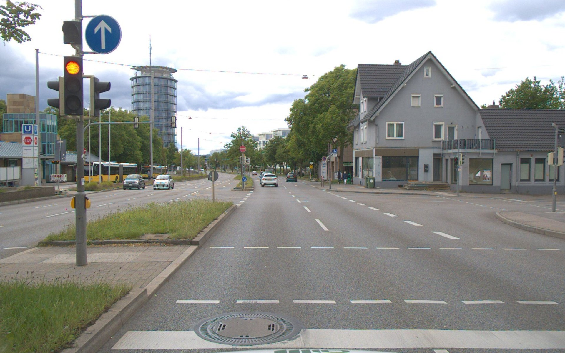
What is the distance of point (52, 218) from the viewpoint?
16.9 meters

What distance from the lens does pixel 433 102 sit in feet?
144

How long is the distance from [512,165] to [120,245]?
38.1 m

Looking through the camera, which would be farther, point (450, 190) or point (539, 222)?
point (450, 190)

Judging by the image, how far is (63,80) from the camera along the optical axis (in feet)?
24.3

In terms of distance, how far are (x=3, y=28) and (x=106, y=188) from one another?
150ft

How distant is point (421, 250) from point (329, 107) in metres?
52.0

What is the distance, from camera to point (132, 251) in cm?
899

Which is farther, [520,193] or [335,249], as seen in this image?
[520,193]

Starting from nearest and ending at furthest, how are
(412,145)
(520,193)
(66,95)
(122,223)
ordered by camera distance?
(66,95)
(122,223)
(520,193)
(412,145)

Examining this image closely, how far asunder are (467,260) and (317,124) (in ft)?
169

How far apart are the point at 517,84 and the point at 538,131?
12791 mm

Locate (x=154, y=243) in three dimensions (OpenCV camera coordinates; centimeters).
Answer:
(-269, 135, 965)

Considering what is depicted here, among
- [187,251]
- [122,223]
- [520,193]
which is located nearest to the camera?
[187,251]

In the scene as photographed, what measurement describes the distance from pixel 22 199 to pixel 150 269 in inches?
1011

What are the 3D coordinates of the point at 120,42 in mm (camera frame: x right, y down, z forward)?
(-2641, -1978, 7511)

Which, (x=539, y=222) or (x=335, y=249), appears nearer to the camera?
(x=335, y=249)

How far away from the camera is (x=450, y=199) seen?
1254 inches

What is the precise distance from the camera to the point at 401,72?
1915 inches

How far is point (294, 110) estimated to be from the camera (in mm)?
62645

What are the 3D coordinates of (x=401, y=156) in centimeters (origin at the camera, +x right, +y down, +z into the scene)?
(1064, -154, 4408)

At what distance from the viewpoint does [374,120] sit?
4461 centimetres

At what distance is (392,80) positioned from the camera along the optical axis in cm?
4783
